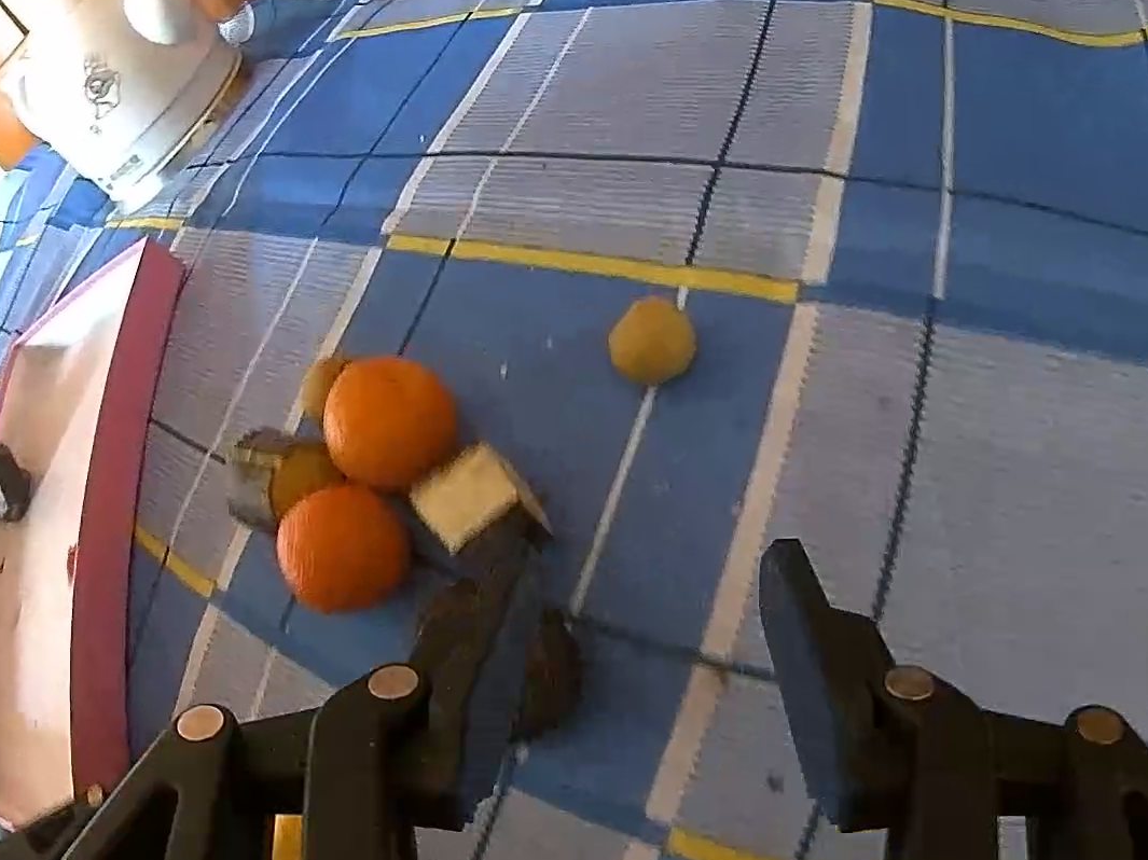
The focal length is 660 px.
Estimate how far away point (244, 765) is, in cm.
6.2
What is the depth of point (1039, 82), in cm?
20.7
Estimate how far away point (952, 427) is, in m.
0.166
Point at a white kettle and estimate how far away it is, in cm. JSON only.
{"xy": [126, 66], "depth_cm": 29.2}
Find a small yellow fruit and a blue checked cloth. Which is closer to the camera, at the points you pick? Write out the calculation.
Small yellow fruit: at (653, 343), depth ≈ 18.5 cm
Blue checked cloth: at (1103, 309), depth ≈ 16.5 cm
Comparison: 16.5 < 18.5
Answer: blue checked cloth
